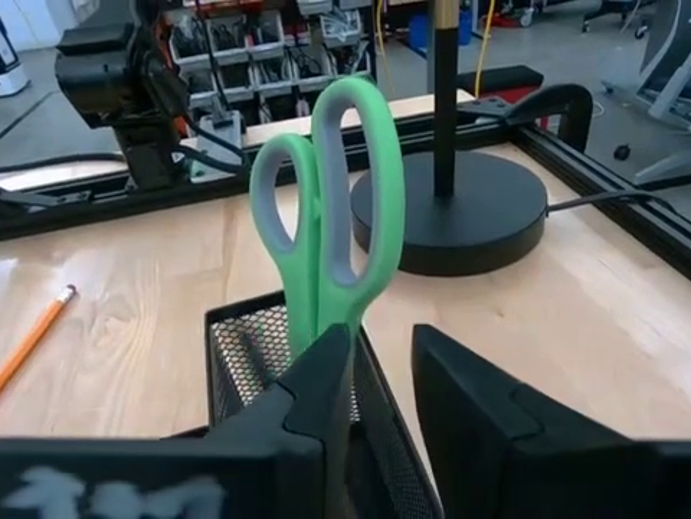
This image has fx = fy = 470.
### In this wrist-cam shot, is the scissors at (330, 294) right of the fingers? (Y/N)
N

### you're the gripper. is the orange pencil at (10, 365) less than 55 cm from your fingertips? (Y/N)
Y

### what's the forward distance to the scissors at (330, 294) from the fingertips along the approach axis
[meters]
0.043 m

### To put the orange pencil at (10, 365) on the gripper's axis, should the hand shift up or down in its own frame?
down

